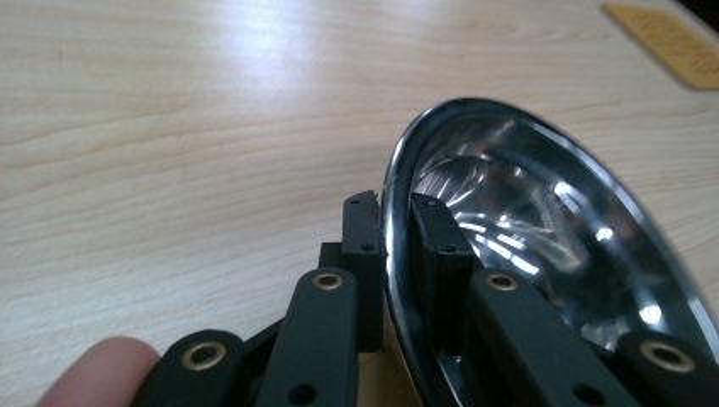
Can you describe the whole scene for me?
A black gripper is holding the rim of a shiny metal bowl, with one jaw on each side of the rim. The surface below has a light wood grain, and a flat orange-tan object lies in the upper right corner. What looks like a fingertip pokes in at the bottom left.
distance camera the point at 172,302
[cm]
That's 12.0 cm.
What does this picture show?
It shows a black gripper pinching the edge of a shiny, silver-coloured bowl over a light wood-grain surface.
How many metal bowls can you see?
Just one.
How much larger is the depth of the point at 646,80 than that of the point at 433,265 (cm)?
The point at 646,80 sits 25.5 cm further back.
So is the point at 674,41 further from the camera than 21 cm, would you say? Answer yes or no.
yes
